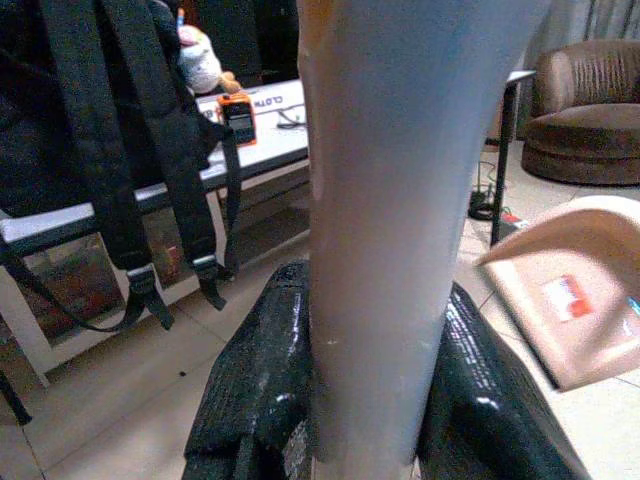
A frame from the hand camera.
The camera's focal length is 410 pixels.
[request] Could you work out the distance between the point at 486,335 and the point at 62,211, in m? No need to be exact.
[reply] ~0.54 m
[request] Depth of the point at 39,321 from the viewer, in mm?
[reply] ~1064 mm
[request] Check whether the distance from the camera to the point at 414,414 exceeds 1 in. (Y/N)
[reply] Y
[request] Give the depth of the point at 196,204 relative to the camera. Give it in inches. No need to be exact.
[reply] ~18 in
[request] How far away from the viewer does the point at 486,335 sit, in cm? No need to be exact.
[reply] ~7 cm
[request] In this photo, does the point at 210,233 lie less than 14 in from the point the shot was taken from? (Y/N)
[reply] N
